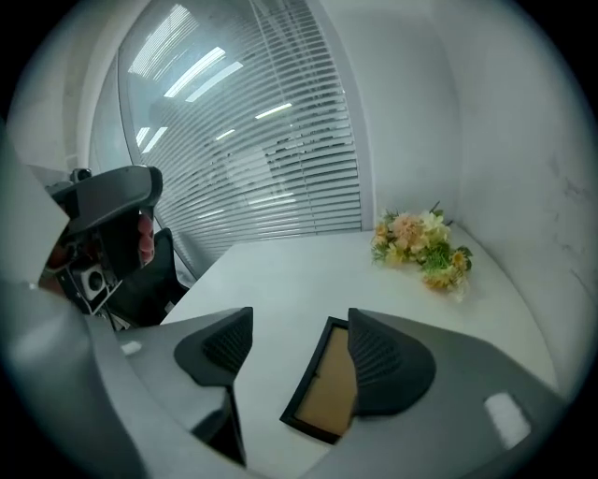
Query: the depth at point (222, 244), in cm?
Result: 64.5 centimeters
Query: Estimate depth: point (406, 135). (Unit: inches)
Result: 10.4 inches
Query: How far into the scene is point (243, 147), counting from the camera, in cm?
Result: 38.8 centimeters
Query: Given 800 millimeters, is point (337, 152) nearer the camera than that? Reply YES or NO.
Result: YES
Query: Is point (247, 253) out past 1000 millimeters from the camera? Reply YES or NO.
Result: NO
